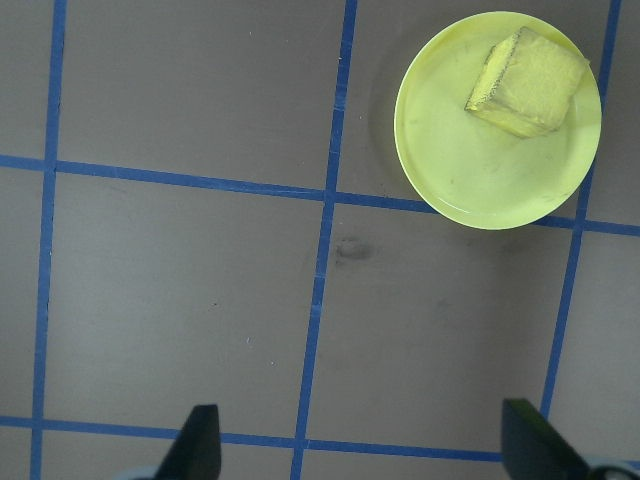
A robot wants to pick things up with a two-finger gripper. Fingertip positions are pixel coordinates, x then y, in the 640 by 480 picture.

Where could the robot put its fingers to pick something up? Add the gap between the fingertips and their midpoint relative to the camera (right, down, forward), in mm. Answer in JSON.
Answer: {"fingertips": [[480, 57], [548, 135]], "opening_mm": 87, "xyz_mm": [159, -118, 382]}

